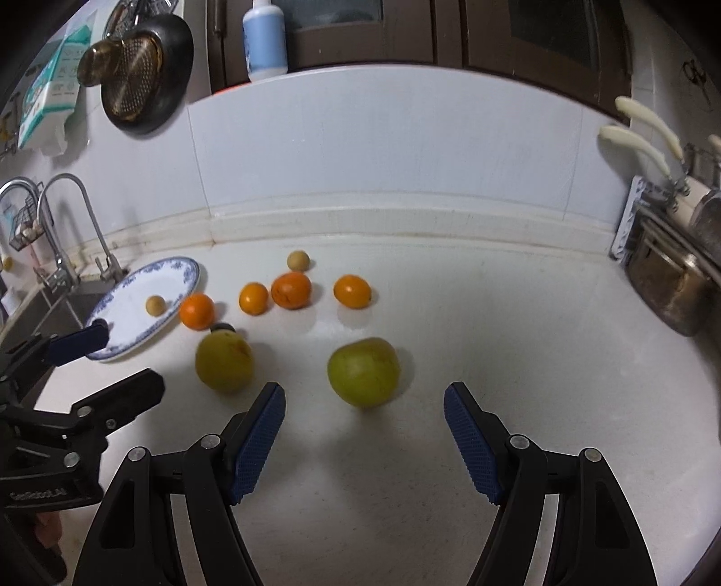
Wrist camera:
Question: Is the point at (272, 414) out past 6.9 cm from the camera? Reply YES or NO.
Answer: YES

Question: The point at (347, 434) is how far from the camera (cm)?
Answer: 17.6

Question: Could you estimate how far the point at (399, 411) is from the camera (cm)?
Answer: 18.8

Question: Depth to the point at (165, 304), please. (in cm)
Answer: 27.9

